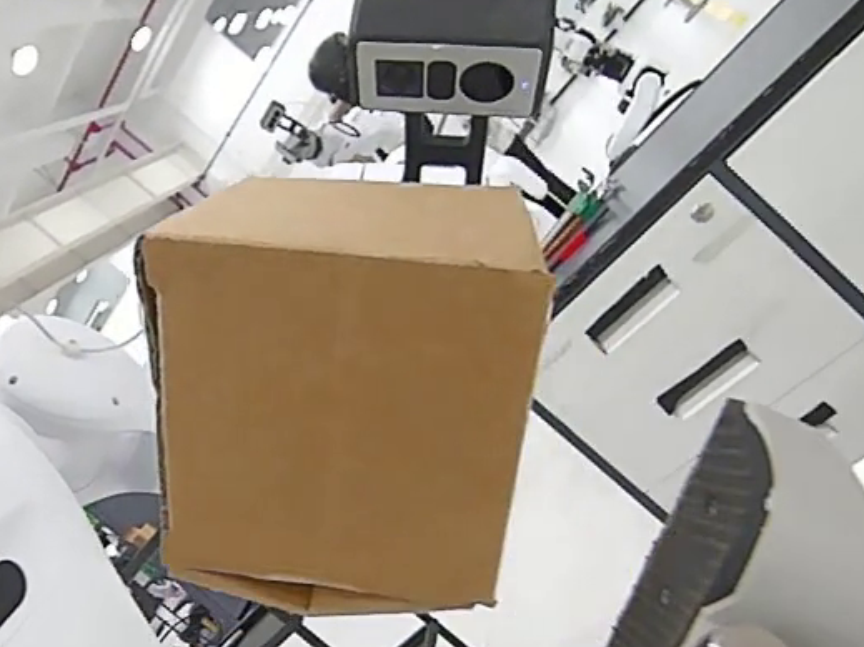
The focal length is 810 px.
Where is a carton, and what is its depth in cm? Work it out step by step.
Position in the image: (342, 391)
Edges: (157, 396), (531, 396)
Size in the image = 531 - 157 = 374 px
True size: about 7.7 cm
Depth = focal length * true size / size in the image = 810 * 7.7 / 374 = 16.7 cm
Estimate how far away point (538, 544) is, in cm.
294.8
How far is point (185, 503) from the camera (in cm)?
18.1
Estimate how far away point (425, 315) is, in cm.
15.2
